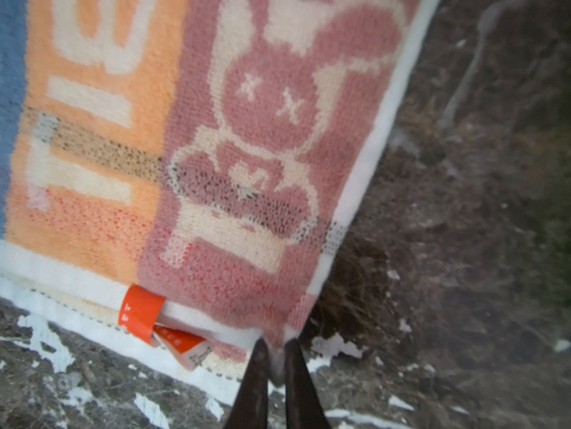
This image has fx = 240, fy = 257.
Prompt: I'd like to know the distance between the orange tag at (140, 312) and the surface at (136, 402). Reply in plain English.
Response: Around 7.6cm, point to point.

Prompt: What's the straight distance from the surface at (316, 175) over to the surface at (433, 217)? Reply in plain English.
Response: I get 4.3cm.

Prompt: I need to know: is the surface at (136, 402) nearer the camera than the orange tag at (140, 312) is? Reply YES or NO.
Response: NO.

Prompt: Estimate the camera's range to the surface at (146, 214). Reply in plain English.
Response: Maybe 8.7cm.

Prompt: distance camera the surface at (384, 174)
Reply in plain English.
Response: It's roughly 8.4cm from the lens.

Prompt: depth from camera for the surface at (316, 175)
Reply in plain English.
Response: I'd estimate 8.0cm.

